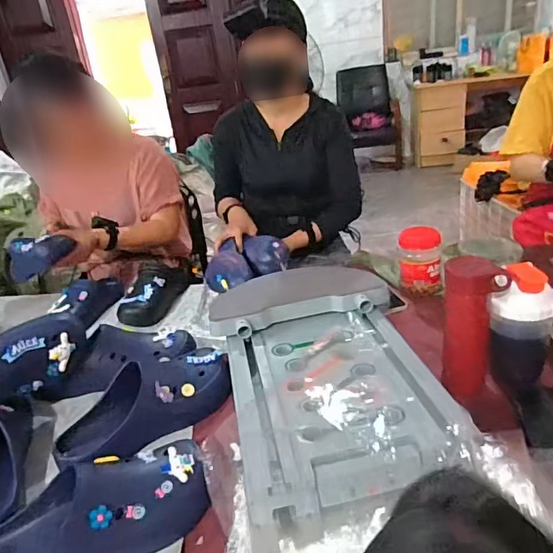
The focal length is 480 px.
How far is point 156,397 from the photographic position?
757 mm

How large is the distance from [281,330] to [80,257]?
670mm

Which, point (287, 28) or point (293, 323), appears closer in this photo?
point (293, 323)

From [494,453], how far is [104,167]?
127.2 centimetres

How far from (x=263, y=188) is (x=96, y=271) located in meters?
0.628

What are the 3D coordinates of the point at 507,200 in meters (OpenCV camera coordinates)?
(1.286, -0.426, 2.651)

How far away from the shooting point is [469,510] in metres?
0.250

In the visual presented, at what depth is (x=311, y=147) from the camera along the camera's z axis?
1.426m

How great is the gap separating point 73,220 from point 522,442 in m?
1.319

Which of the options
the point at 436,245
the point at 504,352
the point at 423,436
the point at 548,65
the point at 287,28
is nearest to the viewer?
the point at 423,436

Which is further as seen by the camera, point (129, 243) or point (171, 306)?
point (129, 243)

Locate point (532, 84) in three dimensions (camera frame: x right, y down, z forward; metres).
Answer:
(0.733, -0.551, 1.365)

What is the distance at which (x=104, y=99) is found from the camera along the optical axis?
135.4 centimetres

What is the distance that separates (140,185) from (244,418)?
100.7 cm

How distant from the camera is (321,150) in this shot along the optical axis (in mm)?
1428

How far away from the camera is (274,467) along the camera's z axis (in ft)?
1.927

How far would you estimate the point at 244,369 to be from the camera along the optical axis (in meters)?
0.810

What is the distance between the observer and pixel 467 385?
2.481 feet

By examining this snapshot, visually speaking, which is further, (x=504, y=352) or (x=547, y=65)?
(x=547, y=65)

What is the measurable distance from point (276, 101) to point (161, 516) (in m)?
1.117

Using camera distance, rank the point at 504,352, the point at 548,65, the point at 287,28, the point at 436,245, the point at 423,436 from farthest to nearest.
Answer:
the point at 548,65 > the point at 287,28 > the point at 436,245 > the point at 504,352 > the point at 423,436

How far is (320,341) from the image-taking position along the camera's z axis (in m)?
0.841

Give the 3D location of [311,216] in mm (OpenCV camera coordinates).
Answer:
(112, -188, 1498)
